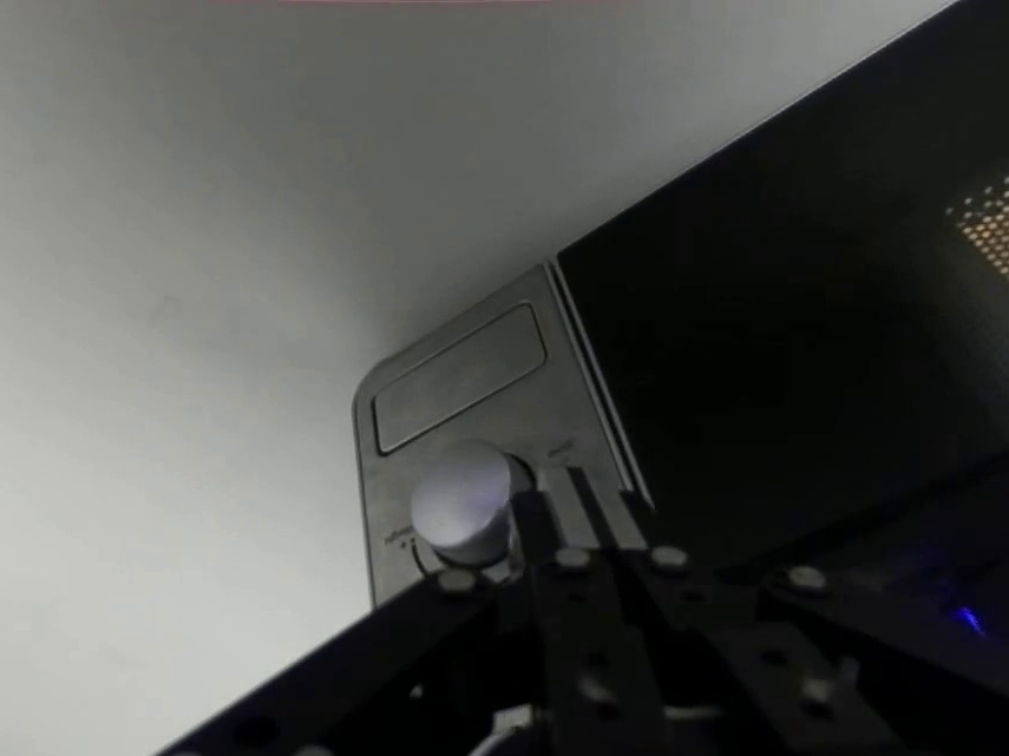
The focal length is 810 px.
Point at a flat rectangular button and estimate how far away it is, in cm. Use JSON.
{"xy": [462, 379], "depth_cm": 24.0}
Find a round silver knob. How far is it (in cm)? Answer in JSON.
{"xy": [462, 503], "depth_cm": 20.3}
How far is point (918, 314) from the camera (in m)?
0.17
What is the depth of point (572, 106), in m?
0.22
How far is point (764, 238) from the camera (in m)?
0.20
